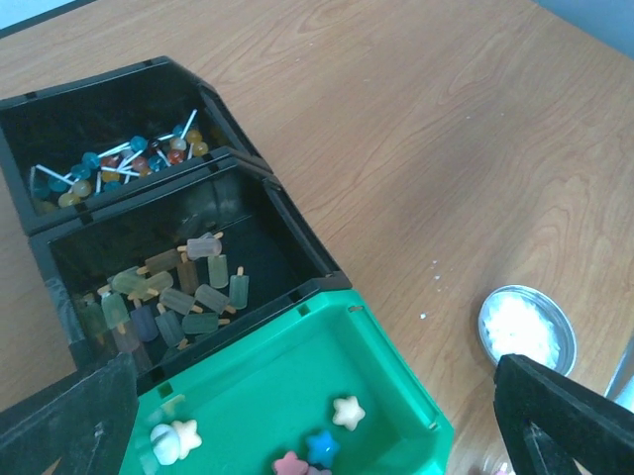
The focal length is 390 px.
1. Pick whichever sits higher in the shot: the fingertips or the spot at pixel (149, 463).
the fingertips
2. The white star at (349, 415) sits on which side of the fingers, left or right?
right
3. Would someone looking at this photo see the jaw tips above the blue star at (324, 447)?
yes
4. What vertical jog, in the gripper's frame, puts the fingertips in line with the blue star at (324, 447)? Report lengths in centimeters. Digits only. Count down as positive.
16.7
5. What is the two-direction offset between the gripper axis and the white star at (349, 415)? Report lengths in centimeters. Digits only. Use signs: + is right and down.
[2.4, 15.6]
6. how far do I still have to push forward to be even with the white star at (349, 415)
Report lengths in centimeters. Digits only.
12.3
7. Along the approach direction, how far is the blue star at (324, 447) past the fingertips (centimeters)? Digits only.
10.6
